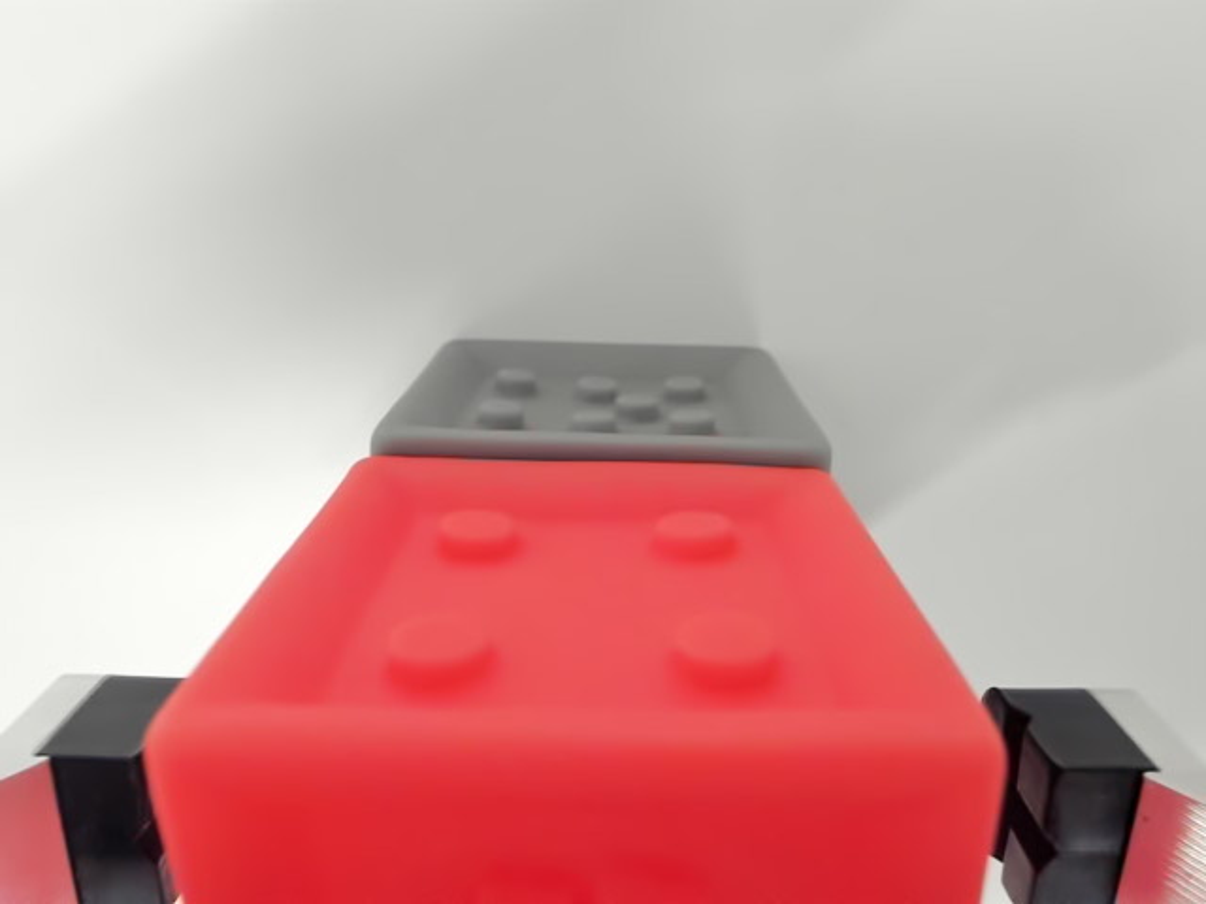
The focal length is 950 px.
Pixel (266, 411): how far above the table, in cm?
0.0 cm
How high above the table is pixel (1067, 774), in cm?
8.0 cm
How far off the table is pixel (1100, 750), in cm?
7.6 cm
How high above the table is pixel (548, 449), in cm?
5.0 cm
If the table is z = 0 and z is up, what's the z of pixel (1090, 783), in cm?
8.0 cm
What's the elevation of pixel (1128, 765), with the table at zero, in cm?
7.9 cm
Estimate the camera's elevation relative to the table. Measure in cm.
15.6 cm
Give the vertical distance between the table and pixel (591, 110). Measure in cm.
0.0 cm
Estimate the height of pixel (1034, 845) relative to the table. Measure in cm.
7.7 cm
